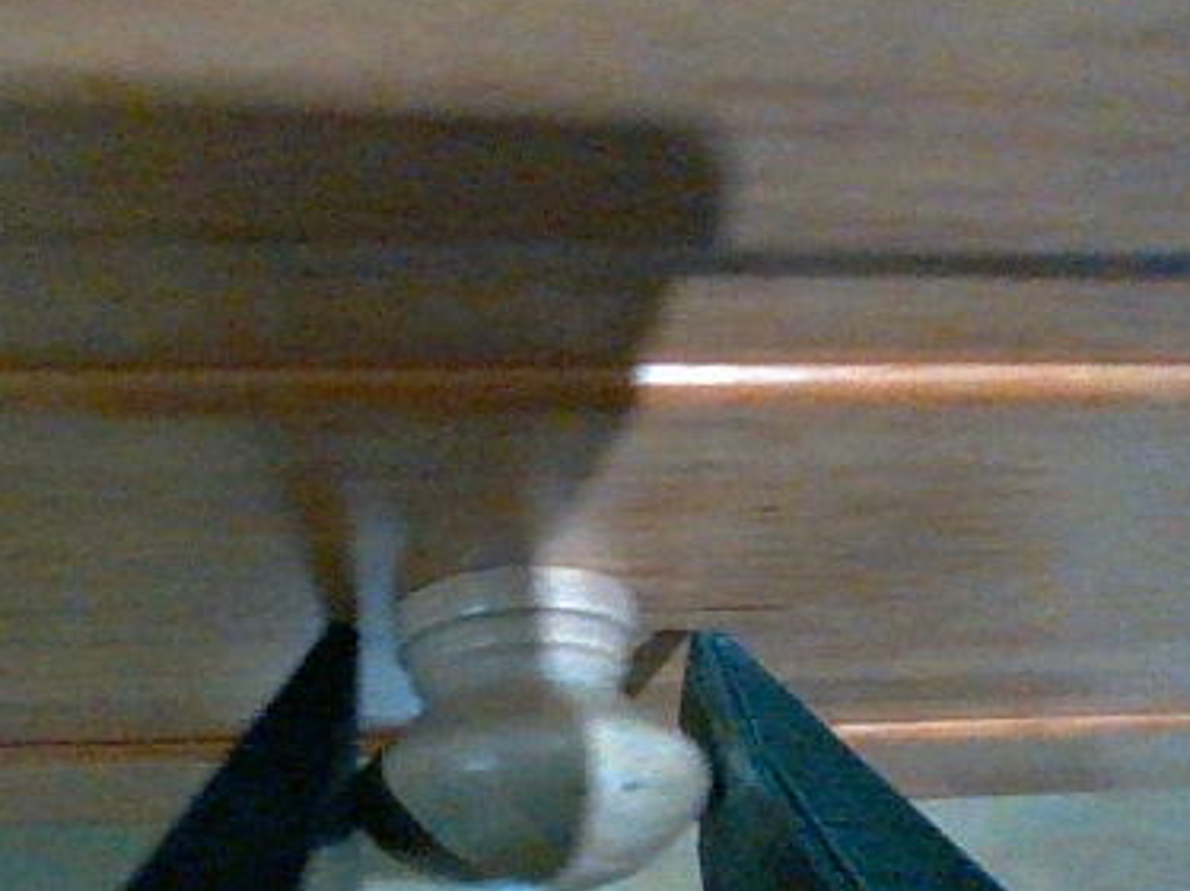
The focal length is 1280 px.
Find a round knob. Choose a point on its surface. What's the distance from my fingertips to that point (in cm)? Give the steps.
Where the fingertips would meet: at (517, 674), depth ≈ 10.2 cm
Round knob: at (529, 768), depth ≈ 8.2 cm
Forward = object depth - fingertip depth = 8.2 - 10.2 = -2.0 cm
Right of the fingertips ≈ -0.1 cm
Down from the fingertips ≈ 0.2 cm
Total distance = sqrt(forward^2 + right^2 + down^2) = sqrt((-2.0)^2 + (-0.1)^2 + 0.2^2) = 2.0 cm
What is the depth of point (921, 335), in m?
0.070
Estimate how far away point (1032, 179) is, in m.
0.061
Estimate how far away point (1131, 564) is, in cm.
9.1
